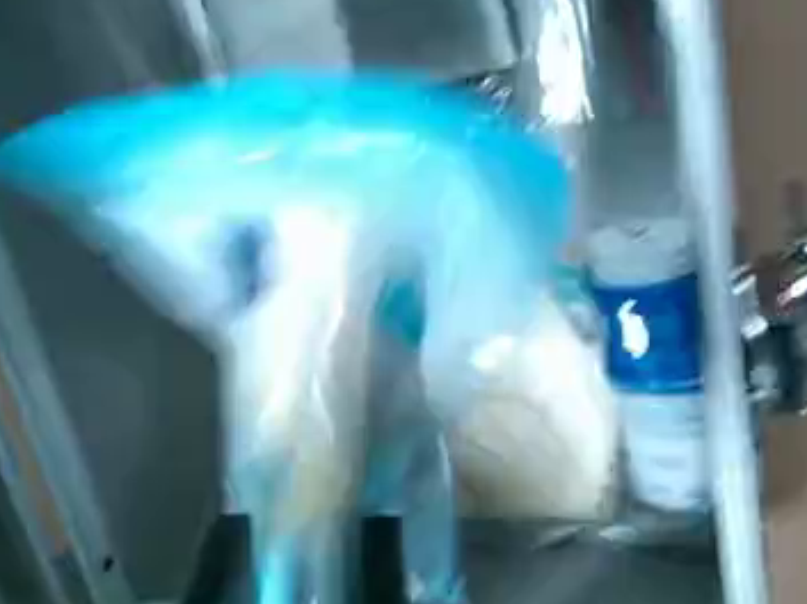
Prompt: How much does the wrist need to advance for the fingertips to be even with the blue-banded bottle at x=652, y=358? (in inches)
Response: About 3.2 inches.

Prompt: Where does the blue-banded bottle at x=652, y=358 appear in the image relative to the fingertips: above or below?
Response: The blue-banded bottle at x=652, y=358 appears above the fingertips in the image.

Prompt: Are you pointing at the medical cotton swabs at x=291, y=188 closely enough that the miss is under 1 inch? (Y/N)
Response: N

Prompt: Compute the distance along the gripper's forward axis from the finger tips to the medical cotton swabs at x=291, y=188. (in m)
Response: 0.007 meters ahead.

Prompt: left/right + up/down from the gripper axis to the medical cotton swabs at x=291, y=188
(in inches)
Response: In the gripper's own frame, pointing the fingers straight at the medical cotton swabs at x=291, y=188 calls for a shift of 0.1 inches left and 2.5 inches up.

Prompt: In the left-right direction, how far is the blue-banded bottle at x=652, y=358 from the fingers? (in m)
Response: Roughly 0.085 meters right for the blue-banded bottle at x=652, y=358.

